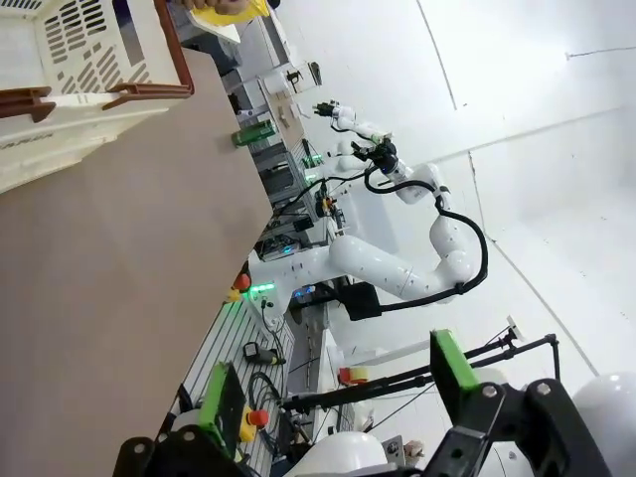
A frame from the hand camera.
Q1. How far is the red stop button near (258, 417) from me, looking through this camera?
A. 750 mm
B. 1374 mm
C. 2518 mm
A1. A. 750 mm

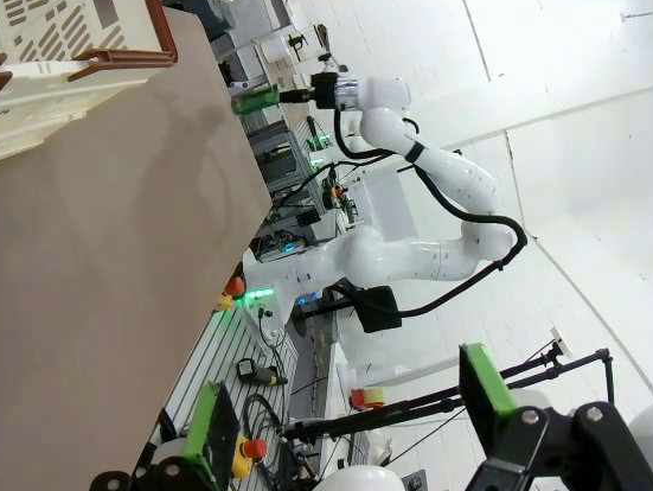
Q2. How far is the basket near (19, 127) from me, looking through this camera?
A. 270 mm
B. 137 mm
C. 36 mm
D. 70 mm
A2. A. 270 mm

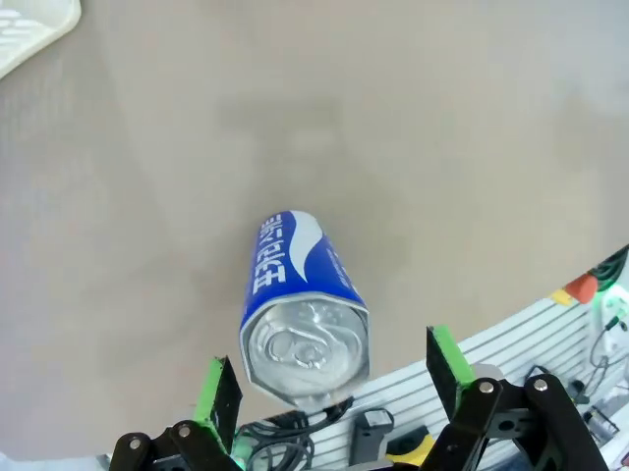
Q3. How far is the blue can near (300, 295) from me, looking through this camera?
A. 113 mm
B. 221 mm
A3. A. 113 mm

